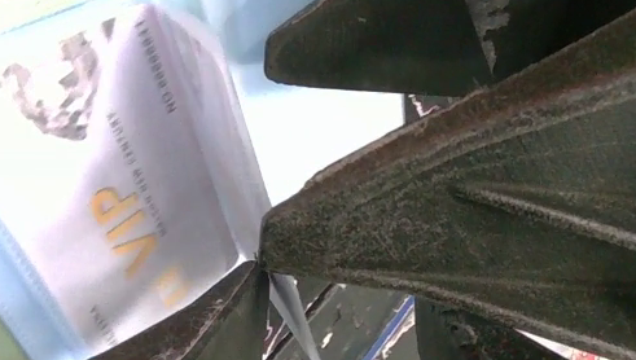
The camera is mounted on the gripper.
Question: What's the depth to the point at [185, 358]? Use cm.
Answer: 8 cm or so.

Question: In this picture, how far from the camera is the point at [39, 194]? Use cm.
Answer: That's 13 cm.

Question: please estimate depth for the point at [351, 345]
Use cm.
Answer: Somewhere near 28 cm.

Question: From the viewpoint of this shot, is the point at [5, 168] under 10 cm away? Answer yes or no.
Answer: no

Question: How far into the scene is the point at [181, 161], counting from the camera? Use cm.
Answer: Somewhere near 16 cm.

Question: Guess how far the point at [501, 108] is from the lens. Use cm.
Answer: Maybe 8 cm.

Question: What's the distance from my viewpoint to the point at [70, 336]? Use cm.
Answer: It's about 15 cm away.

